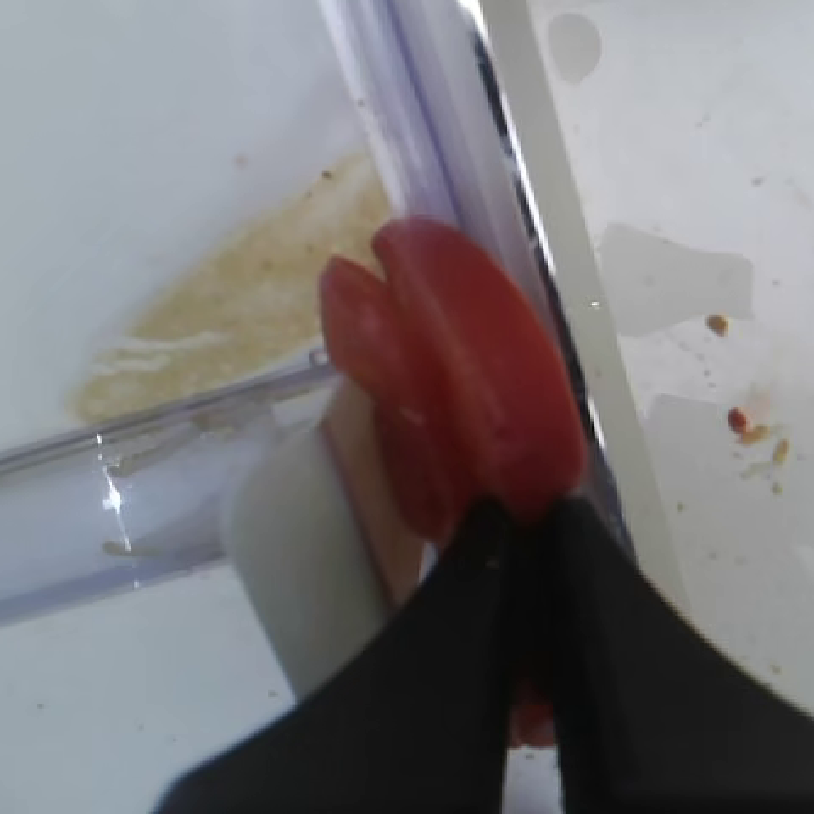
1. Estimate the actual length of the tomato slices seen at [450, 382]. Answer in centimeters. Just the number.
4.8
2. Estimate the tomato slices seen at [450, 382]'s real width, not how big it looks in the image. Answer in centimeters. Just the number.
2.9
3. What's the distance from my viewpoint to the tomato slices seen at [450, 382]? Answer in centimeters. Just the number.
11.9
